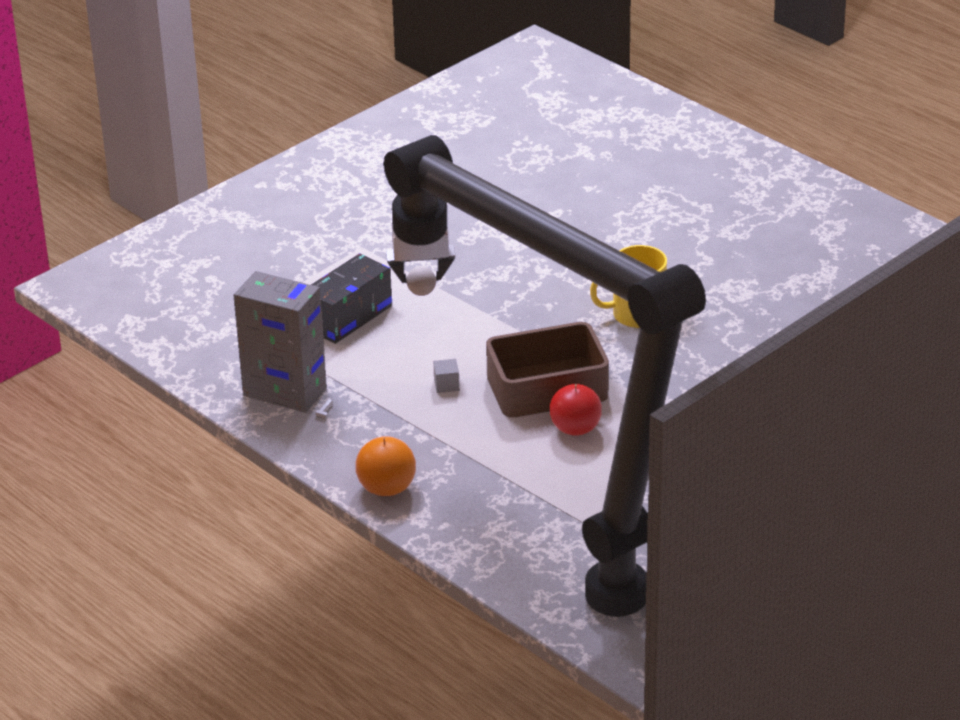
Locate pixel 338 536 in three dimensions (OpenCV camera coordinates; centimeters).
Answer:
(-26.2, 32.7, 487.9)

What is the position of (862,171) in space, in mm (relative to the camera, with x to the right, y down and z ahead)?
(848, -418, 5842)

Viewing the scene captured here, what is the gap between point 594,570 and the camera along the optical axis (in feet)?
11.004

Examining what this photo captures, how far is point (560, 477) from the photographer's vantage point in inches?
140.12

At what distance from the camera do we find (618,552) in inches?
128.73

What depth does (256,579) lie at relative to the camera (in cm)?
478.7

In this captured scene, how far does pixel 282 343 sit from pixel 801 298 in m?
0.791

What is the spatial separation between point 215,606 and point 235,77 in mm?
1870

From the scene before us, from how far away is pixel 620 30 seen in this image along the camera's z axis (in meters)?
5.636

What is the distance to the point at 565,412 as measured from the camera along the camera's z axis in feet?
11.785

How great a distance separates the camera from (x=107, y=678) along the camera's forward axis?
4587 mm

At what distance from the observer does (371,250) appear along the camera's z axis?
13.156 ft

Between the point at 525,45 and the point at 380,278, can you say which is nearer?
the point at 380,278

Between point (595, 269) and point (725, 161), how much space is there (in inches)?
46.63

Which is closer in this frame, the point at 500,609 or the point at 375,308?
the point at 500,609

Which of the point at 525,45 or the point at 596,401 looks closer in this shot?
the point at 596,401

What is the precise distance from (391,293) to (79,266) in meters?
0.493
